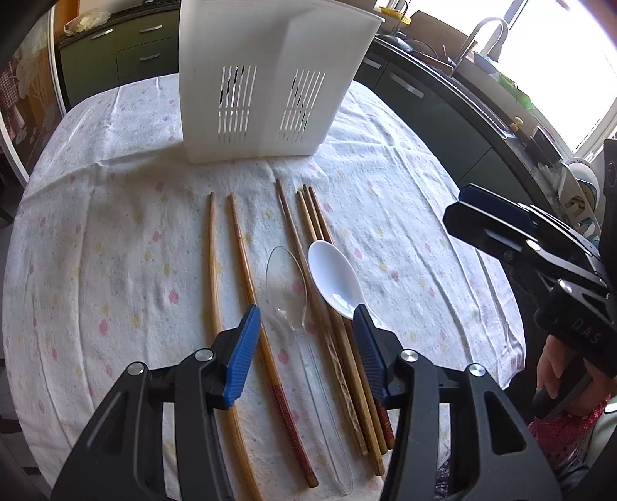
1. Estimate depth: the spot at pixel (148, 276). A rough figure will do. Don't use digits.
five inches
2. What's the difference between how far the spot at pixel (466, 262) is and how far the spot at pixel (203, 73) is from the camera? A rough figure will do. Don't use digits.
five inches
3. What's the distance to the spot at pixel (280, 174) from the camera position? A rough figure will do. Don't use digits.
eight inches
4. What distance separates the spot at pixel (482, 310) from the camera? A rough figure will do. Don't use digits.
eight inches
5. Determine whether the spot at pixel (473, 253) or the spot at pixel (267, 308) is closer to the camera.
the spot at pixel (267, 308)
